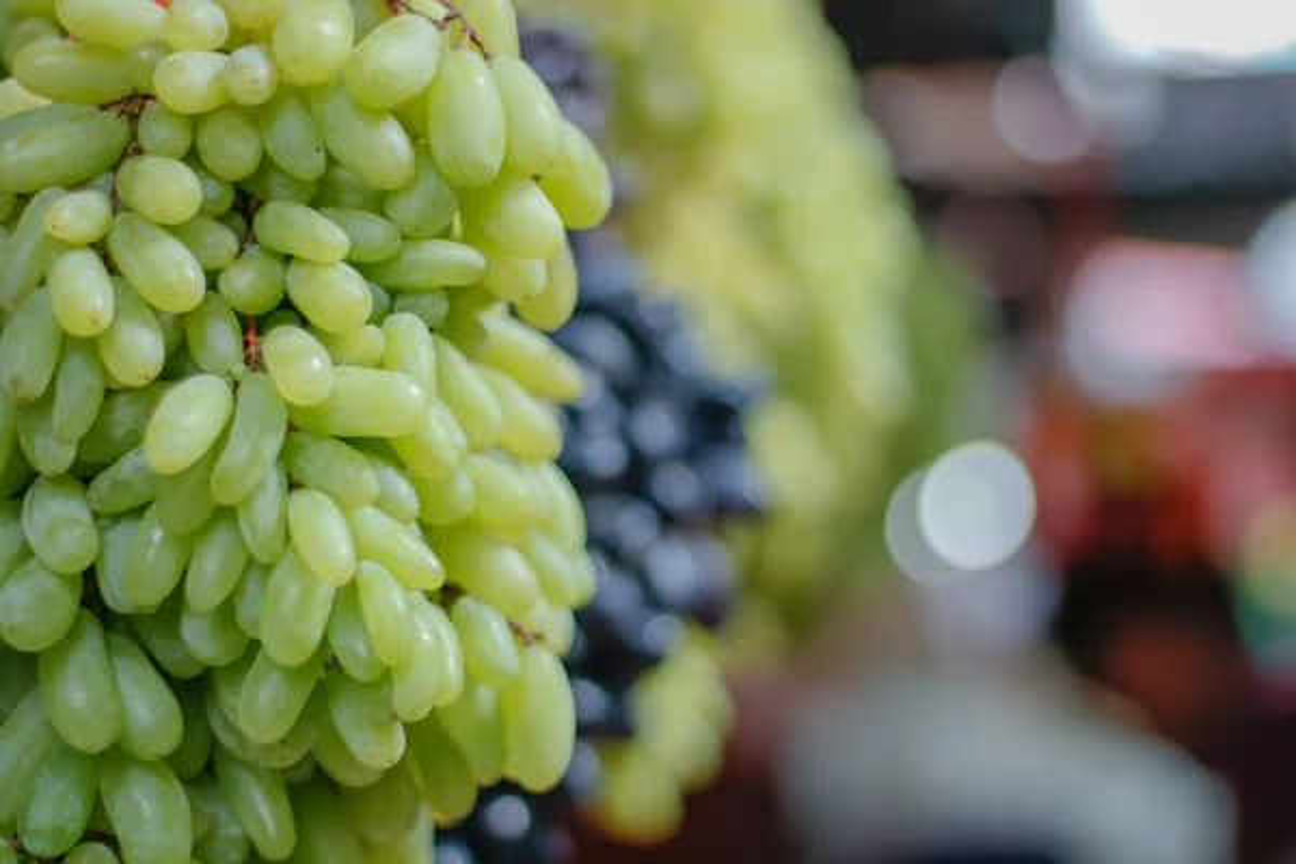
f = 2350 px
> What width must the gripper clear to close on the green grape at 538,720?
~1.3 cm
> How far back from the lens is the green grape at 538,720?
~42.1 cm
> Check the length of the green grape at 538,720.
~2.6 cm
